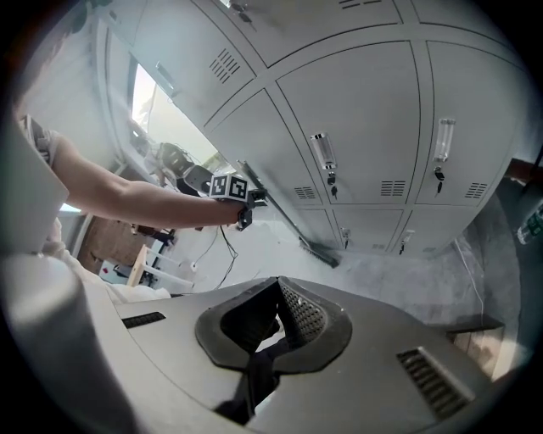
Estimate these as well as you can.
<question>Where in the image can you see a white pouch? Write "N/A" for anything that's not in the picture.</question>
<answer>N/A</answer>
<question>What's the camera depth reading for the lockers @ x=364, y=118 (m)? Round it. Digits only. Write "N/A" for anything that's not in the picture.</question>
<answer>0.19</answer>
